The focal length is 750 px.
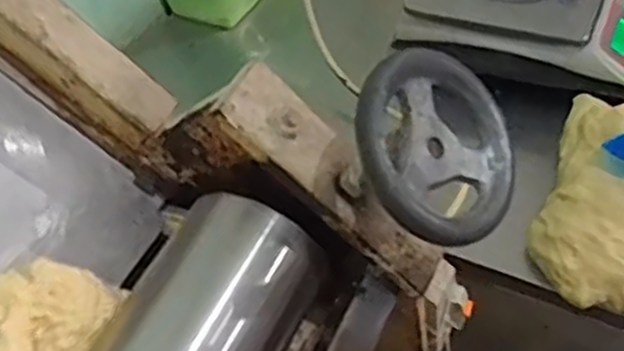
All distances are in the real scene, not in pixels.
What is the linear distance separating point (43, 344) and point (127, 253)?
11.5 centimetres

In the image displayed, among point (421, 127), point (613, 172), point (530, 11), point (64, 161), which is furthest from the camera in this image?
point (530, 11)

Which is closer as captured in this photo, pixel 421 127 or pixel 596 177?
pixel 421 127

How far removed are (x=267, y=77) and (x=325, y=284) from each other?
0.620 ft

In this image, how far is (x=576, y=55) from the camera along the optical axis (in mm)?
833

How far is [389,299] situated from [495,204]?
0.134 meters

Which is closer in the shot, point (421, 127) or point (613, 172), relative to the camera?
point (421, 127)

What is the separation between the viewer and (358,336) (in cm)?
53.6

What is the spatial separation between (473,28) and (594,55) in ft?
0.486

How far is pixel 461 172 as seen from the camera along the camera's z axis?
18.51 inches

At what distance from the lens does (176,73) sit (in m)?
1.202

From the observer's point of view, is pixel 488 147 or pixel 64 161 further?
pixel 64 161

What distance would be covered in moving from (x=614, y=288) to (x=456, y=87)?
0.332m

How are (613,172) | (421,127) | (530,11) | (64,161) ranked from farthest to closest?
(530,11)
(613,172)
(64,161)
(421,127)

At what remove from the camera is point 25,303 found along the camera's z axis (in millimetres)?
510

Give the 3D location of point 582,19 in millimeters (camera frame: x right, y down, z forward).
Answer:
(314, -183, 833)

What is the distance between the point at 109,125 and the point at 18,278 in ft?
0.426

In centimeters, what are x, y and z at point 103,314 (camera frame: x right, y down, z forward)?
(-13.4, 9.2, 52.9)

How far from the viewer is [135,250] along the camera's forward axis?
62.1 cm

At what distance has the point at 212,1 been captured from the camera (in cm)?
107.7

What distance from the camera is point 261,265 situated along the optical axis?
0.519m

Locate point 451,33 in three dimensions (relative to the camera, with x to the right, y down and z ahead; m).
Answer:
(0.171, -0.175, 0.901)

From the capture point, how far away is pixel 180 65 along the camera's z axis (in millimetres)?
1199
